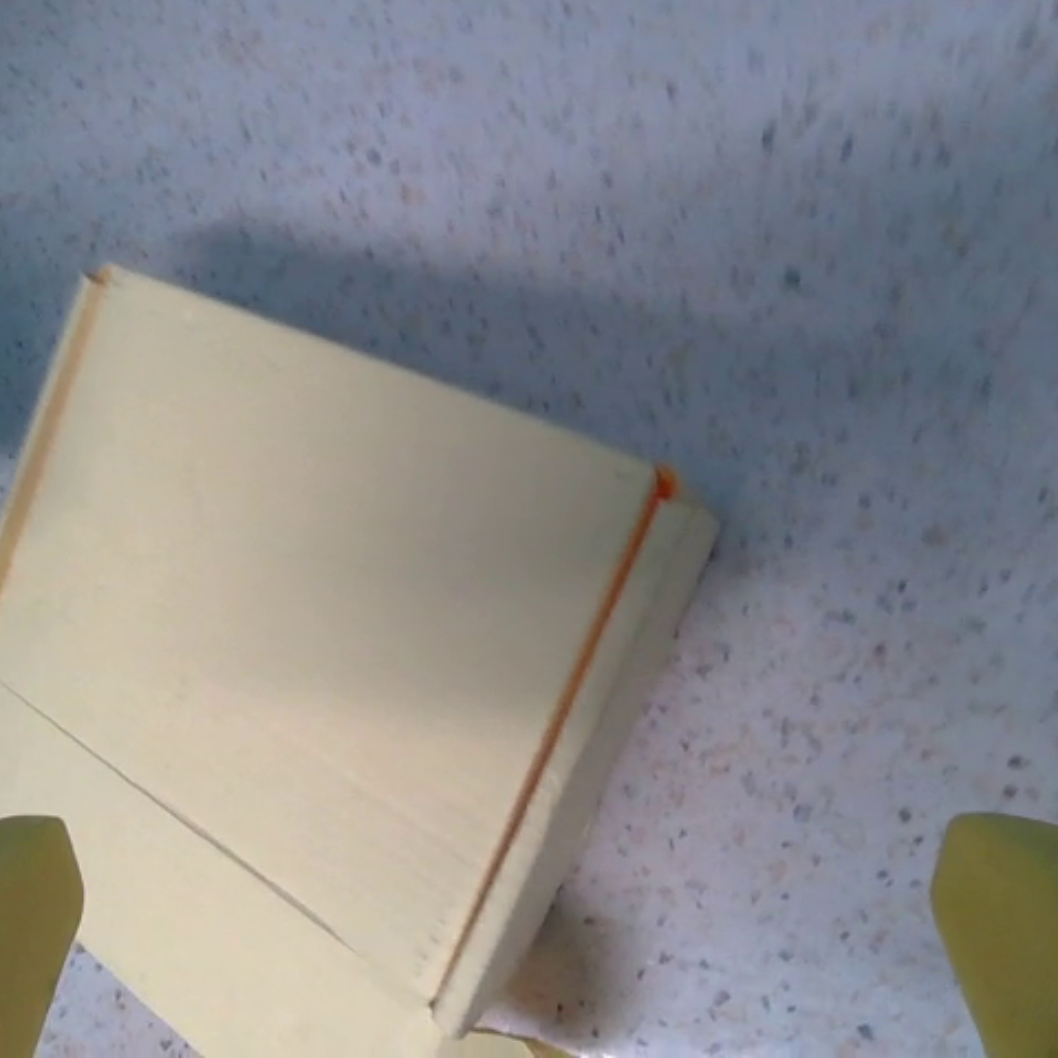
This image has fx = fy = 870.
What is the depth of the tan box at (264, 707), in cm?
17.9
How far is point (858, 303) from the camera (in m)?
0.169
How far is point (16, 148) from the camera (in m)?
0.282
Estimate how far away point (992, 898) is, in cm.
8.3
